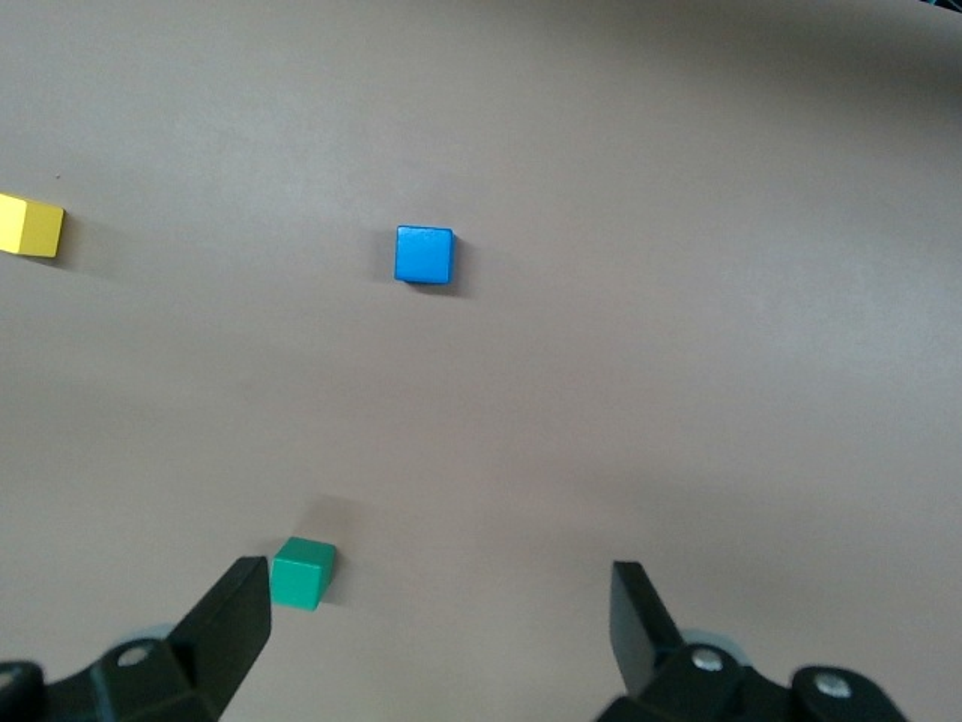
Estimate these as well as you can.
Prompt: Check whether the blue cube seen at <424, 253> measures more than 7 cm from side to side. Answer yes or no.
Response: no

Prompt: What distance separates the yellow cube seen at <29, 226> from the blue cube seen at <424, 253> in centimetres? Round it.
Response: 37 cm

Prompt: Quick one: depth of the blue cube seen at <424, 253> in centimetres? Round it.
Response: 53 cm

